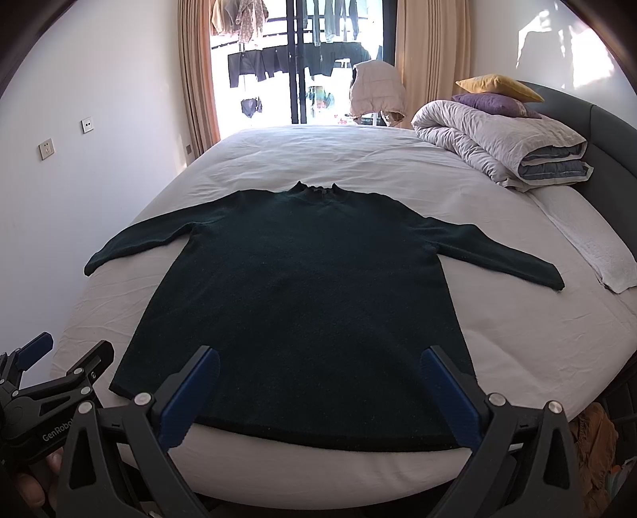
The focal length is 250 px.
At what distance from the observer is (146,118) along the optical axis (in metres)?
1.079

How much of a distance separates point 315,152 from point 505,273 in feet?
2.253

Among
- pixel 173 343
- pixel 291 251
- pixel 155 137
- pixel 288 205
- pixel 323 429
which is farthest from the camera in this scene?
pixel 155 137

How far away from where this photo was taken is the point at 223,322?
0.268 m

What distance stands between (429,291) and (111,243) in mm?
626

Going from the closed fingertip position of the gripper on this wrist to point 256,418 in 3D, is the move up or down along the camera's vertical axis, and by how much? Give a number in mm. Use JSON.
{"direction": "down", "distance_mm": 96}

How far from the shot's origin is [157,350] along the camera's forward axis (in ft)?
0.766

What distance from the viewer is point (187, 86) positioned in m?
1.341

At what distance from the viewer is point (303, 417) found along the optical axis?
0.198 metres

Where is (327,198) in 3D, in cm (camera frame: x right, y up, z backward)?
(1.7, 16.1, -48.7)

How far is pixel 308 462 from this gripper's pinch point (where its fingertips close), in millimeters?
134

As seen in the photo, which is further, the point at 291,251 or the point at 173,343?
the point at 291,251

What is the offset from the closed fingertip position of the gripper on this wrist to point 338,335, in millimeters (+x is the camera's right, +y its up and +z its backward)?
(21, -29, -132)

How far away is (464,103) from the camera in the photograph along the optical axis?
0.789 meters

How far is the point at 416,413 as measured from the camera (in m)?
0.196

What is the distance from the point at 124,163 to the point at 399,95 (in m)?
2.070

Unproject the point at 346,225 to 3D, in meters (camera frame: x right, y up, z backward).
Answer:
(0.047, 0.087, -0.413)

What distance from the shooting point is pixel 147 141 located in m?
1.164

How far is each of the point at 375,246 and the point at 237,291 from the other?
0.706 feet

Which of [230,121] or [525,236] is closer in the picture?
[525,236]

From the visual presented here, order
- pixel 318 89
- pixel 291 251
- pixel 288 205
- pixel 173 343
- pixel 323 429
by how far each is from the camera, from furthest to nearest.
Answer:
pixel 318 89 → pixel 288 205 → pixel 291 251 → pixel 173 343 → pixel 323 429

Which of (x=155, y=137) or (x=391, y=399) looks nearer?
(x=391, y=399)

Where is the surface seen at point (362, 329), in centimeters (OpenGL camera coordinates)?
(5.0, -6.0, -26.8)

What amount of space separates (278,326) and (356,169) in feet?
1.746

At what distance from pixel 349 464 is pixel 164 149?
202.9 centimetres

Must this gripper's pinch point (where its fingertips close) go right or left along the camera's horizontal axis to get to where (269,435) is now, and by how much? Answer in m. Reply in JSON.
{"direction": "left", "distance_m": 0.046}

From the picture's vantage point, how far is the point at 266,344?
9.92 inches
